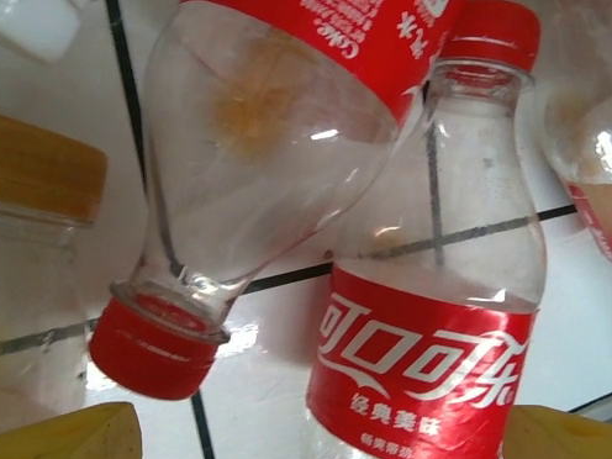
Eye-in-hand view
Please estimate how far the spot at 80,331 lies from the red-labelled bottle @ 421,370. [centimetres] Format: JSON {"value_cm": 10.1}
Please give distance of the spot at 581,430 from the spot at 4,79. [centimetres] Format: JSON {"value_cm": 15.4}
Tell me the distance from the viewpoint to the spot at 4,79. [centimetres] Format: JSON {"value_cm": 13.2}
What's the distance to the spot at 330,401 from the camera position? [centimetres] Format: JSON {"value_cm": 13.8}
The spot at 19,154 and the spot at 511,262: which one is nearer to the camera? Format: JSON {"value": "spot at 19,154"}
